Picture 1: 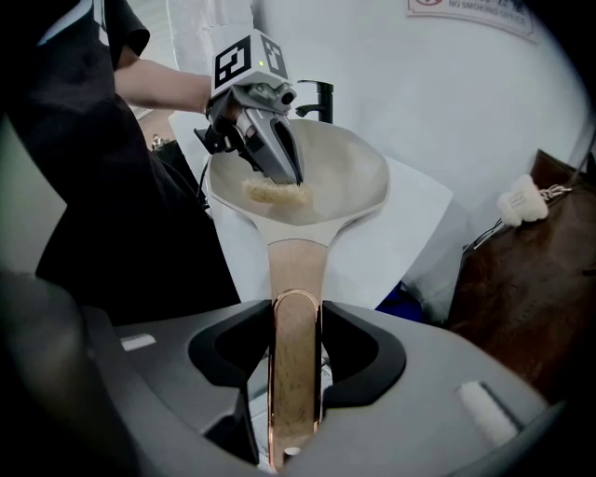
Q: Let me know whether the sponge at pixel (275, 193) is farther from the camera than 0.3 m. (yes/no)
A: no
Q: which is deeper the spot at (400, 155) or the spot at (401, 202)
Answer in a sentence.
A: Of the spot at (400, 155) and the spot at (401, 202), the more remote from the camera is the spot at (400, 155).
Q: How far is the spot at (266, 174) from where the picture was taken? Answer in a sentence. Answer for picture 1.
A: Measured from the camera, the spot at (266, 174) is 0.158 m away.
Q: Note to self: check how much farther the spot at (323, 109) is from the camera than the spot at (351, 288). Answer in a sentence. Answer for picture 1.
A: The range offset of the spot at (323, 109) beyond the spot at (351, 288) is 0.171 m.
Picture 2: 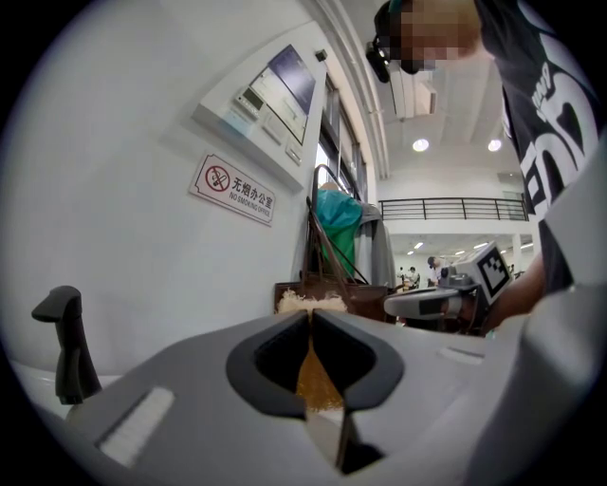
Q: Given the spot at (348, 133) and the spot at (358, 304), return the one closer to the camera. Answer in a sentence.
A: In the depth comparison of the spot at (348, 133) and the spot at (358, 304), the closer one is the spot at (358, 304).
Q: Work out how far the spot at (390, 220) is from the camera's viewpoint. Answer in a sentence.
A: Along the camera's viewing axis, the spot at (390, 220) is 4.552 m out.
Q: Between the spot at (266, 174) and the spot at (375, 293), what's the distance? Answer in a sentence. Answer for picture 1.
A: The actual distance between the spot at (266, 174) and the spot at (375, 293) is close to 0.176 m.
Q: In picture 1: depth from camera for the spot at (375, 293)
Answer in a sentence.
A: Relative to the camera, the spot at (375, 293) sits at a depth of 0.122 m.
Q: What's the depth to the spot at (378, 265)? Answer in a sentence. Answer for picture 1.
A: From the look of it, the spot at (378, 265) is 0.138 m from the camera.
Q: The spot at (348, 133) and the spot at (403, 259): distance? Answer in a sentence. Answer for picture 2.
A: Taking depth into account, the spot at (348, 133) and the spot at (403, 259) are 4.766 m apart.
